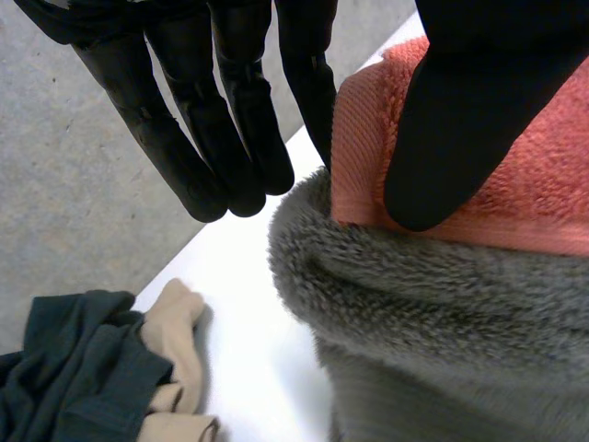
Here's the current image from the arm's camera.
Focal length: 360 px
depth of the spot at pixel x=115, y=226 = 60.2 centimeters.
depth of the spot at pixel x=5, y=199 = 52.7 centimeters.
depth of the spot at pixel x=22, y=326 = 56.0 centimeters.
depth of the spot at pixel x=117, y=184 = 59.3 centimeters.
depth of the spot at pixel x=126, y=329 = 31.3 centimeters.
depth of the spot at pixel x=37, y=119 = 52.9 centimeters.
